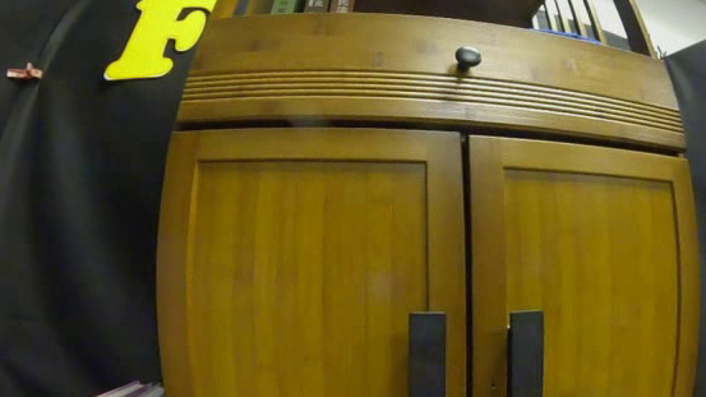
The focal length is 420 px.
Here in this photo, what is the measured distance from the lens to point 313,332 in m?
0.339

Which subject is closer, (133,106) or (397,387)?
(397,387)

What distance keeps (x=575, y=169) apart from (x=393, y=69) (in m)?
0.214

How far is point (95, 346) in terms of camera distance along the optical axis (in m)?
0.687

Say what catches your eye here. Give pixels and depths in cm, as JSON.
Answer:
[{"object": "dark vertical handle", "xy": [427, 384], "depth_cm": 29.9}, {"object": "brown wooden shoe cabinet", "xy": [427, 82], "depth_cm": 38.9}]

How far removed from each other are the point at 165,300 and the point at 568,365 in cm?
38.8

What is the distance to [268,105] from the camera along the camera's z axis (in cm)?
38.3

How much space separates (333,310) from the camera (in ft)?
1.129

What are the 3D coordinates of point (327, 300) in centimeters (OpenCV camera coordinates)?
(-2.4, 10.0, 34.6)

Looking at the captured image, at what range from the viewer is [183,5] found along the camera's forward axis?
0.923 metres

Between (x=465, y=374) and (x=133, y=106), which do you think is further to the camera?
(x=133, y=106)

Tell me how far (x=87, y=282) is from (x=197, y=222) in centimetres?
58.2

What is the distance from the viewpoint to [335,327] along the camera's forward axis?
1.118 ft

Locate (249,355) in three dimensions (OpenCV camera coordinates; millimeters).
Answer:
(-97, 155, 332)

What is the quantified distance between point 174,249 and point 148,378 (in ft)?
1.836

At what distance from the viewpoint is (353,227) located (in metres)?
0.361

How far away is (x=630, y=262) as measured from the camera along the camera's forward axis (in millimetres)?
341
